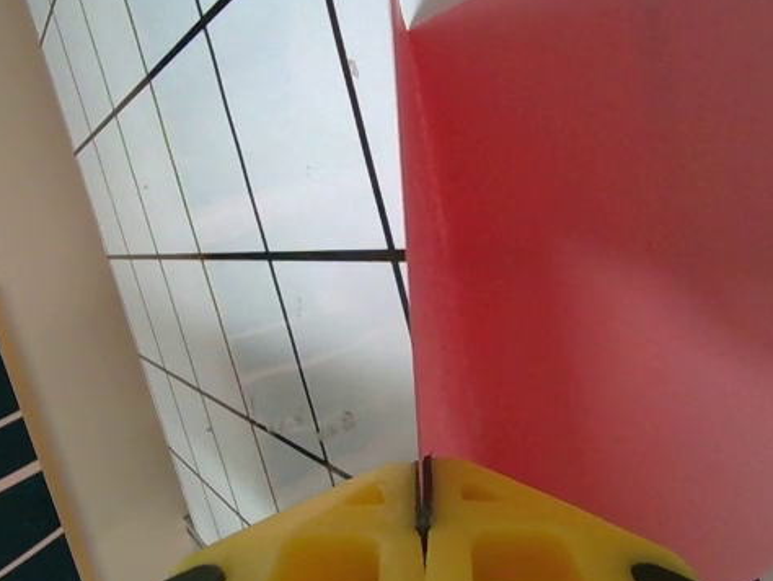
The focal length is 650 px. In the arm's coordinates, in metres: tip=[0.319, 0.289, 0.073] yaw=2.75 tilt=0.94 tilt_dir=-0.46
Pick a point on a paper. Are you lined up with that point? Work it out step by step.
Paper: pixel (623, 235)
Where the gripper would land if lowered vertically: (667, 361)
Gap right in the image ≈ -0.012 m
Gap up in the image ≈ 0.022 m
Image right, in the arm's axes = (cos(yaw), sin(yaw)) = (cos(2.75), sin(2.75)) = (-0.924, 0.382)
Image up, in the arm's axes = (-sin(yaw), cos(yaw)) = (-0.382, -0.924)
Move = gap right × image right + gap up × image up = -0.012 × (-0.924, 0.382) + 0.022 × (-0.382, -0.924) = (0.003, -0.025) m
Target = tip + move = (0.319, 0.289) + (0.003, -0.025) = (0.322, 0.264) m
Length of the move = √(0.003² + (-0.025)²) = 0.025 m
Lined up (within 0.02 m)? 0.025 ≥ 0.02, so no
